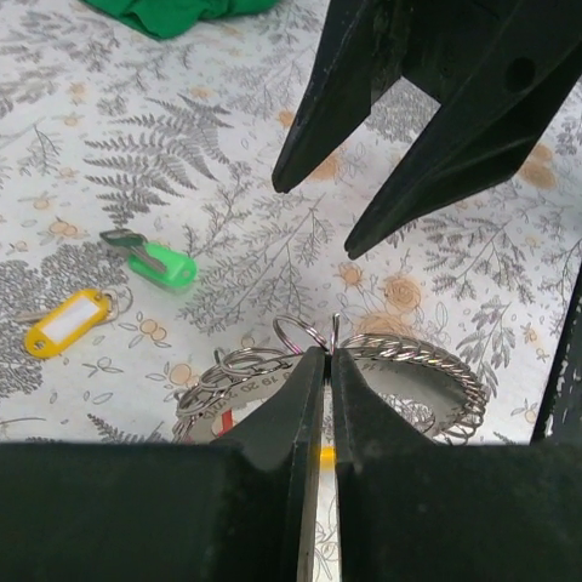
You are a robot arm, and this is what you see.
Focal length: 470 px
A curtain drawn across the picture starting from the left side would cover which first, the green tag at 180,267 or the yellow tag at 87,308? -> The yellow tag.
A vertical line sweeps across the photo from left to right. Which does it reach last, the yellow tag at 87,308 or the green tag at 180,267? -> The green tag.
